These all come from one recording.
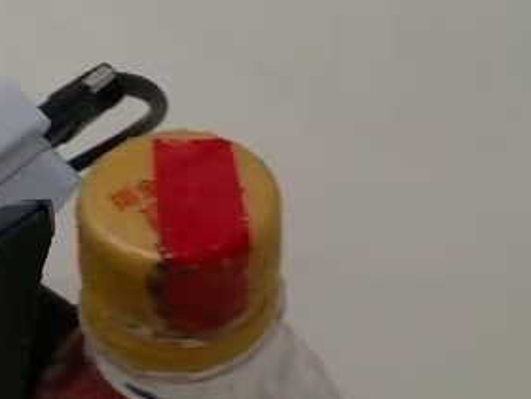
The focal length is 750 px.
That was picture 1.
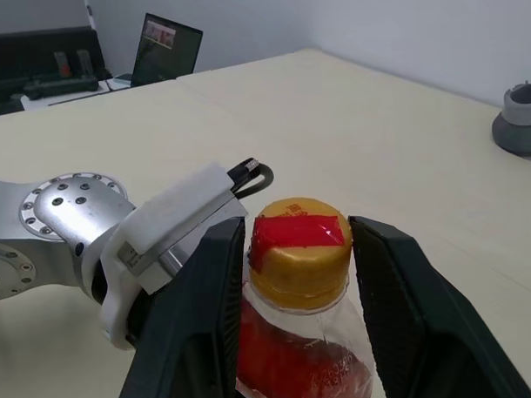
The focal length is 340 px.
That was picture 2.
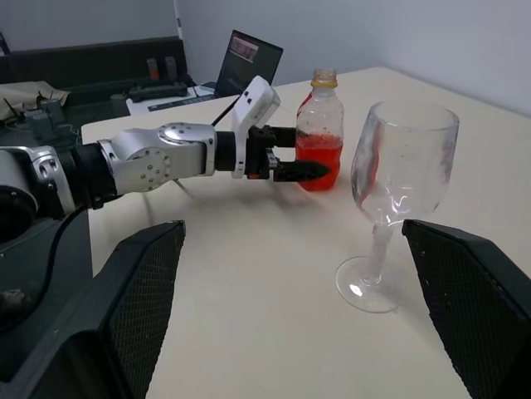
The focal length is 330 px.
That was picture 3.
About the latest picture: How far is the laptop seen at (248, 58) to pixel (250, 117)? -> 72.9 centimeters.
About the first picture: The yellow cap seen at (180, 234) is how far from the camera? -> 9.8 centimeters.
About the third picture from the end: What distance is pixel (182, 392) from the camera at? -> 11.3 centimeters.
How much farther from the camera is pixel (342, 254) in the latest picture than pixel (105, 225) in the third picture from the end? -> 25.9 centimeters.
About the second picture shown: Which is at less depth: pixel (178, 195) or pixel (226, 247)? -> Pixel (226, 247).
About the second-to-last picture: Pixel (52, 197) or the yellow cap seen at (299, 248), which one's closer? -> The yellow cap seen at (299, 248).
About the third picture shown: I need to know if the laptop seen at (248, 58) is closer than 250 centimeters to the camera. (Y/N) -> Y.
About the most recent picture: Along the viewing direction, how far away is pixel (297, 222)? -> 40.2 centimeters.
